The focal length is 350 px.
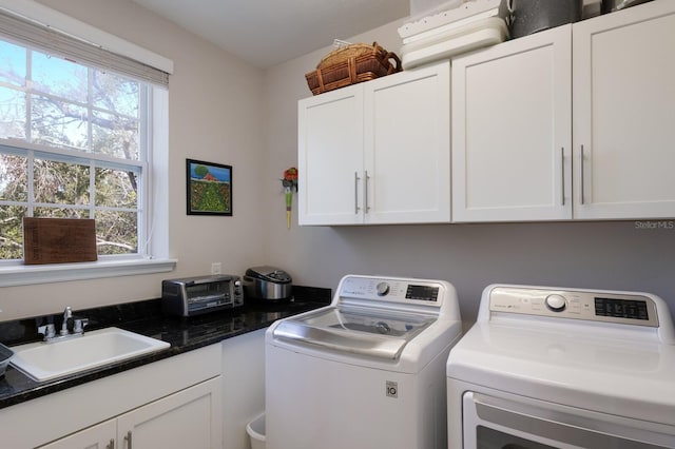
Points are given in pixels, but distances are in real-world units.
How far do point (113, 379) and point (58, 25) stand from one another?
1581 mm

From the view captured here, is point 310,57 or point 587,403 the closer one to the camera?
point 587,403

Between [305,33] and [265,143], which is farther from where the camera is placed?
[265,143]

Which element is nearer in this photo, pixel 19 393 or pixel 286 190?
pixel 19 393

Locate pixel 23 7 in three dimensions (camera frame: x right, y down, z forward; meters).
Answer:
(-1.35, -0.93, 1.49)

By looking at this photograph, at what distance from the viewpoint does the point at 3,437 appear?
99 centimetres

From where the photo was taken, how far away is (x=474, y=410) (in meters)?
1.06

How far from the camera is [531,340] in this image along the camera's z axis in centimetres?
122

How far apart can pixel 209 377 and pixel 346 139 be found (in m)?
1.34

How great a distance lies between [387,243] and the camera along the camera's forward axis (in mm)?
2121

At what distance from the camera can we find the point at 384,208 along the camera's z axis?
175 cm

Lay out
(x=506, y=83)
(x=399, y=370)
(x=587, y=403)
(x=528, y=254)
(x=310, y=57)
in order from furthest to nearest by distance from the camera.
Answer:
(x=310, y=57), (x=528, y=254), (x=506, y=83), (x=399, y=370), (x=587, y=403)

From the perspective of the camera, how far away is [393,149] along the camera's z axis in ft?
5.60

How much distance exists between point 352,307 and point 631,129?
1368 mm

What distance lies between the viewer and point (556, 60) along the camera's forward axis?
1321 millimetres

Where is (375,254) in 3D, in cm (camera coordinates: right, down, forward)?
(24, 19, 216)

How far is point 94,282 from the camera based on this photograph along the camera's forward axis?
1747mm

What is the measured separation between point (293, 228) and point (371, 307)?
100 cm

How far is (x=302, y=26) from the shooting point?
214 cm

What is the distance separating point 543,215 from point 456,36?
0.85 m

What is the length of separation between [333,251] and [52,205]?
154cm

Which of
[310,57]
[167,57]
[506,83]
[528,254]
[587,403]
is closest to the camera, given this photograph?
[587,403]

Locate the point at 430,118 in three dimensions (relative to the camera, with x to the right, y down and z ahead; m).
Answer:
(0.43, -0.49, 1.60)
